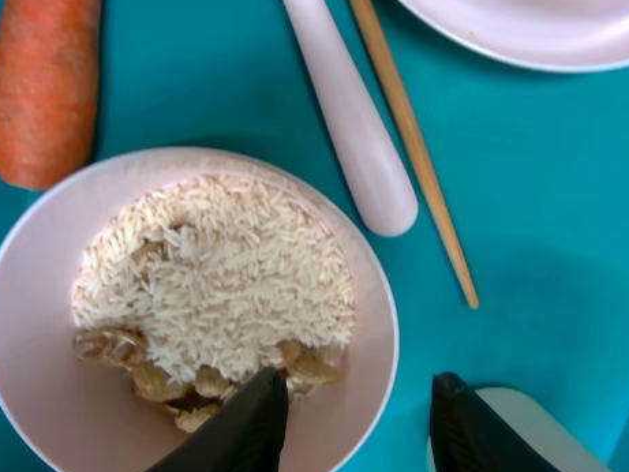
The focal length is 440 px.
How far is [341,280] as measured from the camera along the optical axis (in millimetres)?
165

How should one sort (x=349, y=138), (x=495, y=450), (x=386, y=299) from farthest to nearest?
(x=349, y=138)
(x=386, y=299)
(x=495, y=450)

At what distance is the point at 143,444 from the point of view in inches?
6.38

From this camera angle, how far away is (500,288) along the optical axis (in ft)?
0.588

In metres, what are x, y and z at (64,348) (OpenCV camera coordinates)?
(-0.084, 0.038, 0.159)

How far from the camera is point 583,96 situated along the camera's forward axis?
0.160 m

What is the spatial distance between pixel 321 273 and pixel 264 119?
6.0 cm

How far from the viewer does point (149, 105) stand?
16.3 centimetres

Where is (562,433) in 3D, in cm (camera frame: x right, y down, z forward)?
(9.6, 7.6, 16.1)

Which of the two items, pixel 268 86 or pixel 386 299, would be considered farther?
pixel 268 86

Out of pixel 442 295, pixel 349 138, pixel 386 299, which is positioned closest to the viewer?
pixel 386 299

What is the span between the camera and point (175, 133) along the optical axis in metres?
0.165

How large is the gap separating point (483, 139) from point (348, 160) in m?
0.053

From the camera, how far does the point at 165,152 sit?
12.3cm

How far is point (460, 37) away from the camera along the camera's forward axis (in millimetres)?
138

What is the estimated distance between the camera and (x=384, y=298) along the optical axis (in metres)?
0.137

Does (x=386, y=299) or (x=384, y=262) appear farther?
(x=384, y=262)

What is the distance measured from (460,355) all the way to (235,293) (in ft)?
0.329

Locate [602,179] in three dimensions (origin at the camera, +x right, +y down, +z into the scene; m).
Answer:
(0.117, -0.023, 0.168)

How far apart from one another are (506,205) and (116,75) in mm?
152

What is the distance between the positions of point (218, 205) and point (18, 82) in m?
0.067

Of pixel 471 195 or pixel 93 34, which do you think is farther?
pixel 471 195
